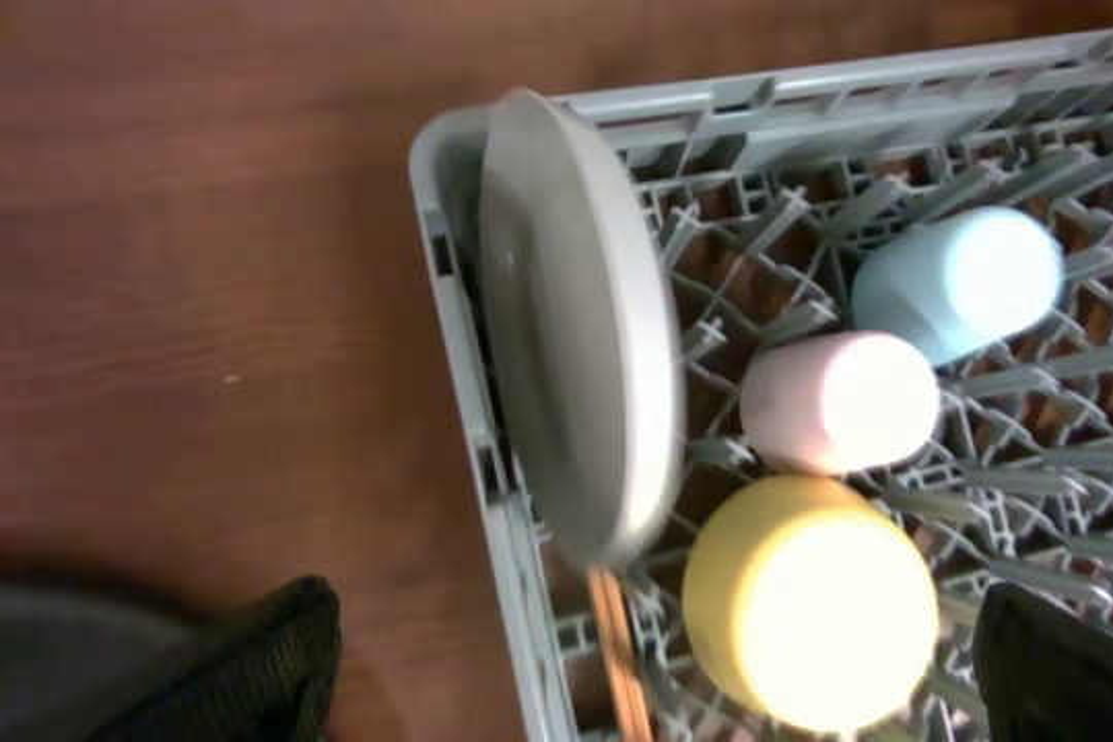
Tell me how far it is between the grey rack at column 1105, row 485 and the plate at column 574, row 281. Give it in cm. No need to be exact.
roughly 36 centimeters
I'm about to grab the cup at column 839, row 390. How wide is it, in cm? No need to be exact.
roughly 6 centimeters
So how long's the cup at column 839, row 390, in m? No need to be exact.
roughly 0.10 meters
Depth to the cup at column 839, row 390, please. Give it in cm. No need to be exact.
roughly 29 centimeters
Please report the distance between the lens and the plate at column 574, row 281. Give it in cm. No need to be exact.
roughly 22 centimeters
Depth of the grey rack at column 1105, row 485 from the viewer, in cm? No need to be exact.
roughly 40 centimeters
